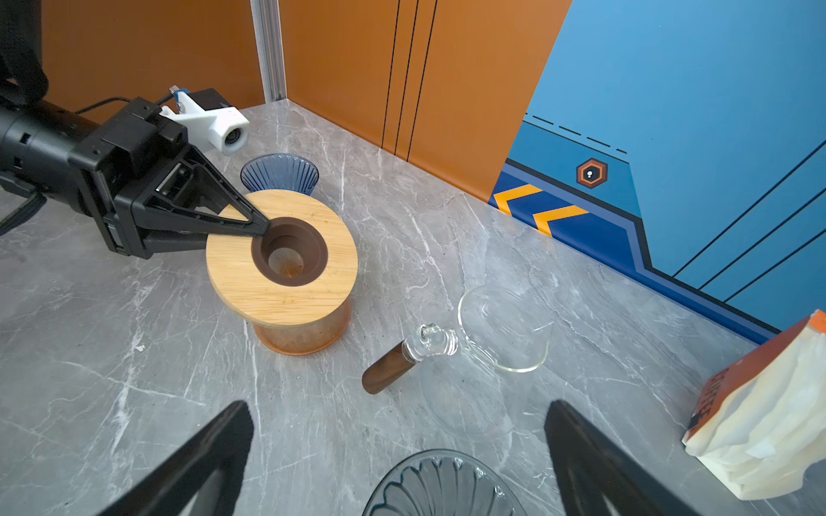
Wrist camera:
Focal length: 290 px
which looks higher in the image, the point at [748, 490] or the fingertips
The fingertips
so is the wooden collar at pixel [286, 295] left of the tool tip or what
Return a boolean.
True
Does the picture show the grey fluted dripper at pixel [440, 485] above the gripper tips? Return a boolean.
False
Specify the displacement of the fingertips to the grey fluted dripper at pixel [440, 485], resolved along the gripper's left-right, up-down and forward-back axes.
Right: 2.6 cm, then down: 12.4 cm, then forward: 4.1 cm
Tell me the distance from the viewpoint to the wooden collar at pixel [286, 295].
23.0 cm
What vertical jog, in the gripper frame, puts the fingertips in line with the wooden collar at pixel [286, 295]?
Down: 4.6 cm
